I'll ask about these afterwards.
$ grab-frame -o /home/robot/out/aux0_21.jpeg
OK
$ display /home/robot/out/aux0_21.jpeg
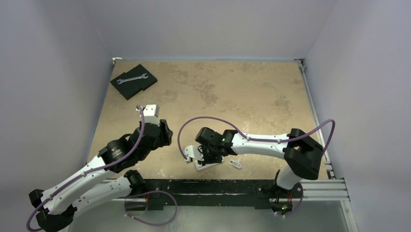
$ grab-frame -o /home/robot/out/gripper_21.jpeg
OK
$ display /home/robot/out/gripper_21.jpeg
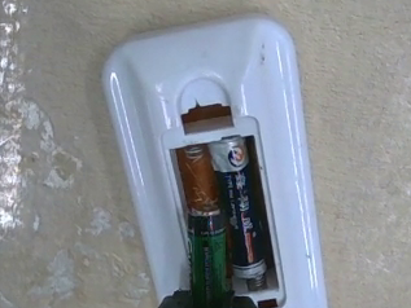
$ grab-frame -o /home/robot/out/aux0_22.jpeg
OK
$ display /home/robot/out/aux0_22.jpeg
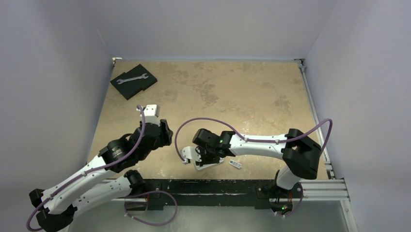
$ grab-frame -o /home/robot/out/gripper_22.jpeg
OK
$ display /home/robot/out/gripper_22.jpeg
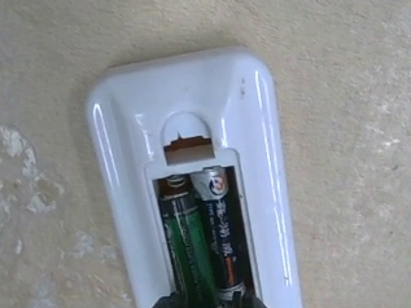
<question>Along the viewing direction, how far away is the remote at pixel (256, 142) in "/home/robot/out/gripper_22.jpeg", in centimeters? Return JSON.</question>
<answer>{"answer_cm": 14.5}</answer>
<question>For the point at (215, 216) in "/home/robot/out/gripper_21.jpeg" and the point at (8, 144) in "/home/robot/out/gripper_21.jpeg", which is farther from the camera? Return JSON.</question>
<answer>{"answer": "point at (8, 144) in \"/home/robot/out/gripper_21.jpeg\""}</answer>
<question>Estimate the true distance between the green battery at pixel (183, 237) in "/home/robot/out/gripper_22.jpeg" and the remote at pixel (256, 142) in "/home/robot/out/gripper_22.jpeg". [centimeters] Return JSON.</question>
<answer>{"answer_cm": 3.2}</answer>
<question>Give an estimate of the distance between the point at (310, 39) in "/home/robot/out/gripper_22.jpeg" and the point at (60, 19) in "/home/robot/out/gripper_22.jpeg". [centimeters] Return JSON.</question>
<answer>{"answer_cm": 6.8}</answer>
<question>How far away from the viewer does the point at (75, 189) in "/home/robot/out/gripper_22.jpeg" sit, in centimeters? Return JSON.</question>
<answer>{"answer_cm": 16.7}</answer>
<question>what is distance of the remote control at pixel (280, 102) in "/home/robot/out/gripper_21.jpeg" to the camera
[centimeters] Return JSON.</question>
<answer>{"answer_cm": 14.1}</answer>
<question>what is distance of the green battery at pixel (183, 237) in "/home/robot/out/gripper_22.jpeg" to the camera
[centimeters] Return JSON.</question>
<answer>{"answer_cm": 15.0}</answer>
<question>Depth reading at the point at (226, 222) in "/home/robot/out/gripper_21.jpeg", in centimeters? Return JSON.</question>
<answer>{"answer_cm": 15.1}</answer>
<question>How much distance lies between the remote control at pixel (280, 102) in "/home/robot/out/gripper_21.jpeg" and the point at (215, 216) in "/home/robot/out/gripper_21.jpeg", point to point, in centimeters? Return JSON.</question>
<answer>{"answer_cm": 3.3}</answer>
